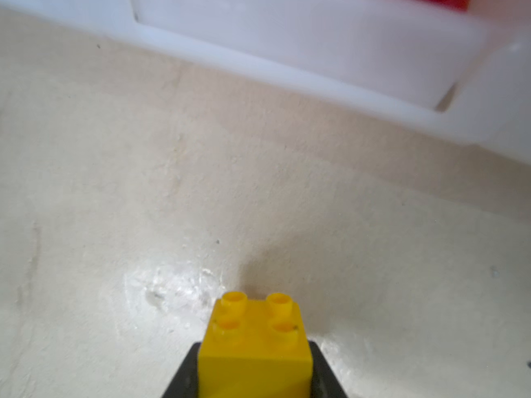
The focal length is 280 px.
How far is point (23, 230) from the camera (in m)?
0.13
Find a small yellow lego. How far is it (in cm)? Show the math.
Location: (254, 353)
Edges: (198, 372), (311, 372)
Span in the image = 311 − 198 = 113 px
Real span ≈ 3.0 cm
Depth = focal length × real span ÷ span in the image = 280 × 3.0 ÷ 113 = 7.4 cm
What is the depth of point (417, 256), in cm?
11.5
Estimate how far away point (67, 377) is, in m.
0.14
